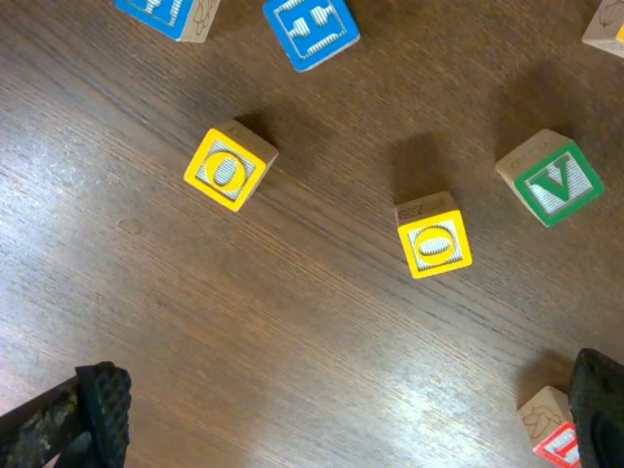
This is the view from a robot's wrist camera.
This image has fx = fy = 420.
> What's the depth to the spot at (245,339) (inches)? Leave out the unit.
10.9
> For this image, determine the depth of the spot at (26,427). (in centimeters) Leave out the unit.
6.9
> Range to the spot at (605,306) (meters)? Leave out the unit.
0.233
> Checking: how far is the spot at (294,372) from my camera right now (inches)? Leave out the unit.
11.1
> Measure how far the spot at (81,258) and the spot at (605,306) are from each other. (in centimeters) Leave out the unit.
31.4
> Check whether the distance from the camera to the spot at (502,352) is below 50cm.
Yes.
